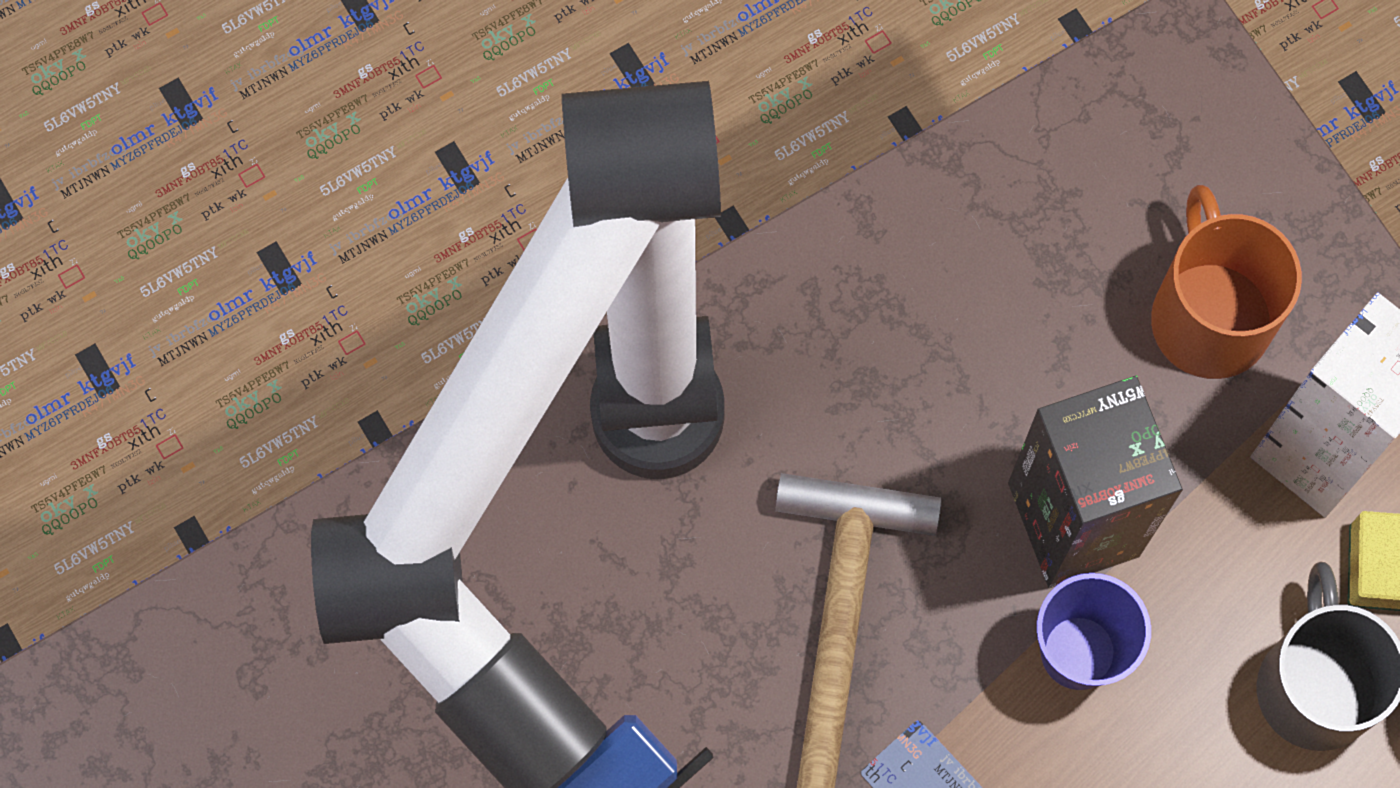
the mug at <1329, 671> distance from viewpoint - 2.0 metres.
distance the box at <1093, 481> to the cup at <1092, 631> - 0.2 metres.
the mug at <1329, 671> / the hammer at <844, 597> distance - 0.3 metres.
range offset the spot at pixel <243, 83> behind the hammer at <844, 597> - 0.9 metres.
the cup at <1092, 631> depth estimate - 2.0 metres.
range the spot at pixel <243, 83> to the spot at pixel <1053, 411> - 1.3 metres.
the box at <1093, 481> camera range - 1.8 metres.
